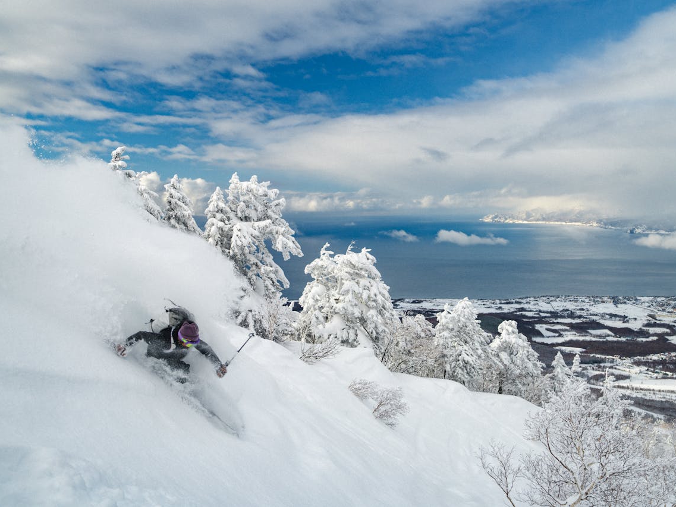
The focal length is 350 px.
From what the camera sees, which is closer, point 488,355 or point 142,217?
point 142,217

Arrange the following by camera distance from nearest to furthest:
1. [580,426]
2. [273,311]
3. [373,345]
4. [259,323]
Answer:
[580,426] → [273,311] → [259,323] → [373,345]

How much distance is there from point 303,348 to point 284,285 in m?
7.42

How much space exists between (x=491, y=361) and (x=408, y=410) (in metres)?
19.5

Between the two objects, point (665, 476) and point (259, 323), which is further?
point (259, 323)

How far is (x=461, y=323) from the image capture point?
87.6 ft

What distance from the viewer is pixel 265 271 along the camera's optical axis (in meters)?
19.7

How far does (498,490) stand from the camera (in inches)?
347

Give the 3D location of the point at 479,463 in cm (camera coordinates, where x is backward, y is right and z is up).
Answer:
(-1012, 417, -620)

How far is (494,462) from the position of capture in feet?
34.6

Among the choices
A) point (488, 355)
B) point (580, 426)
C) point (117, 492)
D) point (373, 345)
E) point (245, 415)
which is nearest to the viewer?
point (117, 492)

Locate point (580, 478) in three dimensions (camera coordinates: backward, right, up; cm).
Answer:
(-726, 519, -483)

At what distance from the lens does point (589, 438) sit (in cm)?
740

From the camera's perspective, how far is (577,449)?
7.53 m

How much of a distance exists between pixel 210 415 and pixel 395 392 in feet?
23.9

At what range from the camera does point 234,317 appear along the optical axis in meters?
17.1

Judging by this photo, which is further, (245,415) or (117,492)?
(245,415)

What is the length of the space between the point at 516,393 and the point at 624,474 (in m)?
26.5

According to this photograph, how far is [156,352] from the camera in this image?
15.0ft

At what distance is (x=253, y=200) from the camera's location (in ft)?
64.6

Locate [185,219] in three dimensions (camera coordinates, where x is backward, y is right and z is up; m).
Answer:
(-18.78, -8.10, 1.78)

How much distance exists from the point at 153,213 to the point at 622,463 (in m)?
19.2

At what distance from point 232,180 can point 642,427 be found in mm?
21866
